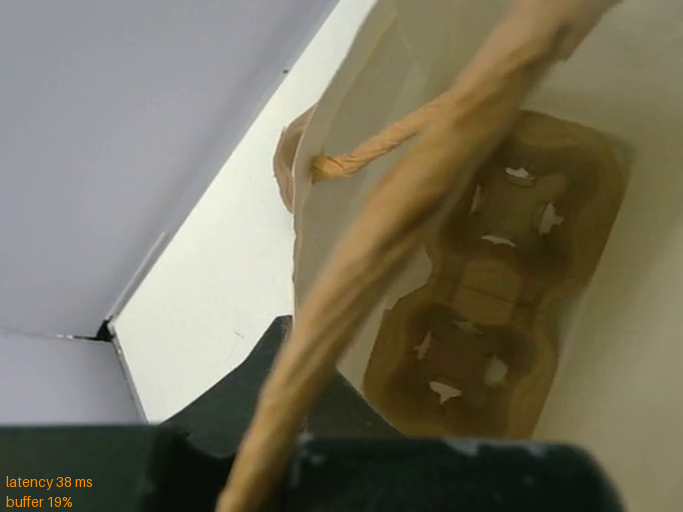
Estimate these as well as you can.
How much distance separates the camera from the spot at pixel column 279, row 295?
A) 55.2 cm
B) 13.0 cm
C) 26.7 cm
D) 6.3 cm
A
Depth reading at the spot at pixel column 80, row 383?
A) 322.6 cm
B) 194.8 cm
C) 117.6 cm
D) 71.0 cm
D
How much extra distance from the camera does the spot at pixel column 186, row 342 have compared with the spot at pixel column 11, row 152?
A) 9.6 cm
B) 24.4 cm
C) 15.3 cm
A
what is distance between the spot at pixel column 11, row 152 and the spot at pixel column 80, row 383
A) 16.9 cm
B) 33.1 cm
B
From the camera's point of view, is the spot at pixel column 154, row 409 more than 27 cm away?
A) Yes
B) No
A
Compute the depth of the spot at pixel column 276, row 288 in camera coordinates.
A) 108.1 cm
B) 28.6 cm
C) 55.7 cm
C
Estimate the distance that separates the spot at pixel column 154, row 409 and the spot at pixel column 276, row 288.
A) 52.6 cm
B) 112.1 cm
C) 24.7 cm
C
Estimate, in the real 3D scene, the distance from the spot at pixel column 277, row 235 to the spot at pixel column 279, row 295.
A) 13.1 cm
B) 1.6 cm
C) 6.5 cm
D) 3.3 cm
C
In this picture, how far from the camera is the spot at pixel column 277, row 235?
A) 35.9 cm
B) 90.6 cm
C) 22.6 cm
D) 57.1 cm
D
